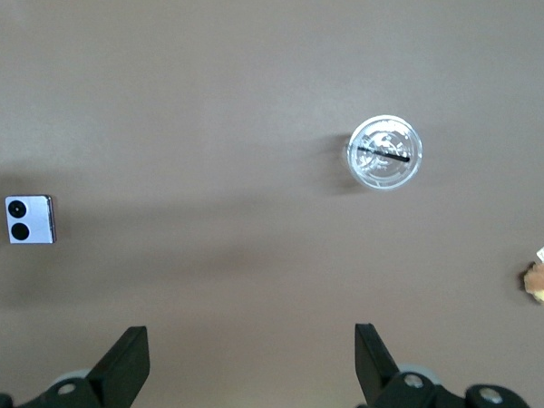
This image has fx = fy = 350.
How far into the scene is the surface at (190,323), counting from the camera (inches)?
About 25.6 in.

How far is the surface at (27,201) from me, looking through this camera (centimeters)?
About 61.1 cm.

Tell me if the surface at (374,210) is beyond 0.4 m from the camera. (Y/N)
Y.

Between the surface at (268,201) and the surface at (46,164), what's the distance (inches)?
About 15.6 in.

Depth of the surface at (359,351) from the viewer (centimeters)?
About 14.0 cm.

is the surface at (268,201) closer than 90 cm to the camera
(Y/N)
Y.

